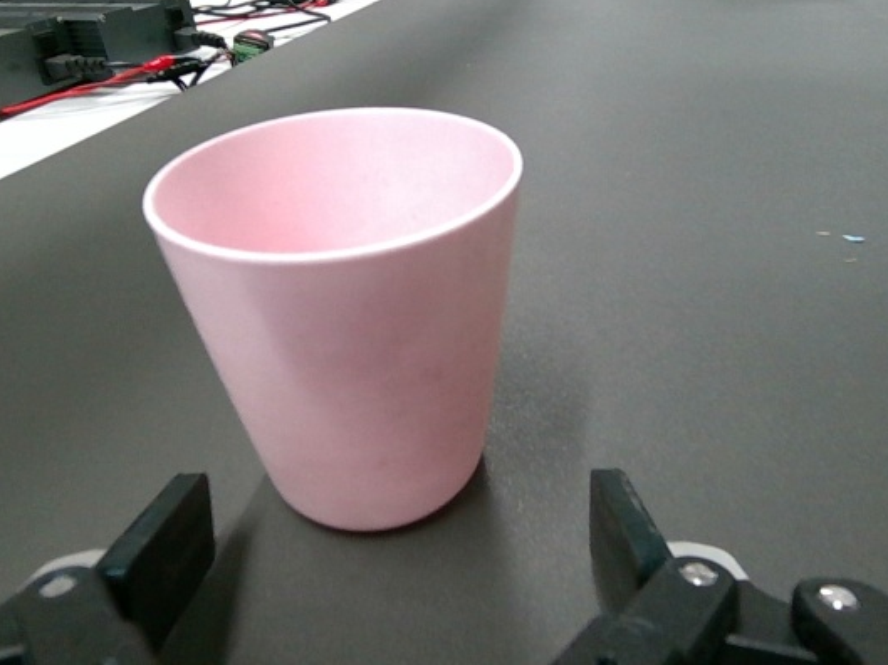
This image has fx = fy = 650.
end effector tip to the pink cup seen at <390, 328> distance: 7.2 cm
